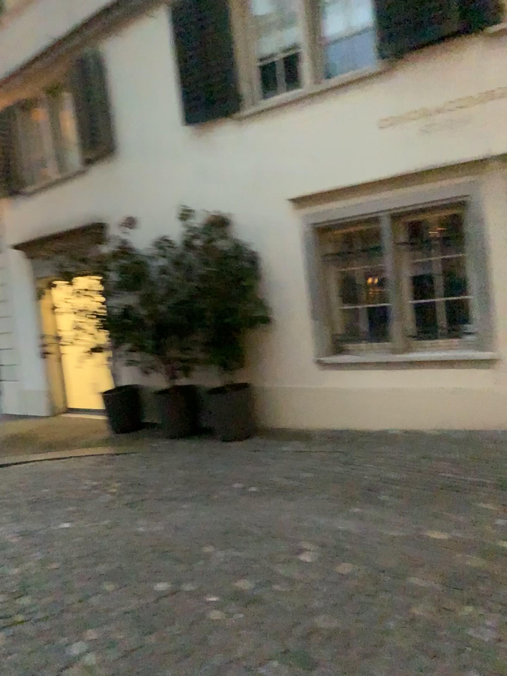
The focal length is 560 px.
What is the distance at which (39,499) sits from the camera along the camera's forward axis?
4.61 metres

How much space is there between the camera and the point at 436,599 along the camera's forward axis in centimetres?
245

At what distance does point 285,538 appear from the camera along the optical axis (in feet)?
10.7

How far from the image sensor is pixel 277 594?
2.66 m

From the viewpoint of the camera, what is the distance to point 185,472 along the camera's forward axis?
15.8 ft

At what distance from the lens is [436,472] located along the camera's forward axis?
13.4 ft

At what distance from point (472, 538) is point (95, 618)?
1.96 metres

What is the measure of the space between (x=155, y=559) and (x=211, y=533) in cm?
40

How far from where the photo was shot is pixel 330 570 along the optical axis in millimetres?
2822

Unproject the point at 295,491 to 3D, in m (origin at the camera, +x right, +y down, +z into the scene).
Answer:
(0.31, 1.15, 4.03)

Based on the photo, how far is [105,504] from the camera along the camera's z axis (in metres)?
4.27

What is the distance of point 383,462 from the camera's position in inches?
176

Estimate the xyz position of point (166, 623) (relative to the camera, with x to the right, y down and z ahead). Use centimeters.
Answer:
(-39, 132, 252)

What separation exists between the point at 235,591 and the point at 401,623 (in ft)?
2.69

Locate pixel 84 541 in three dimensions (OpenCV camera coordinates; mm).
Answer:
(-1083, 1361, 3617)
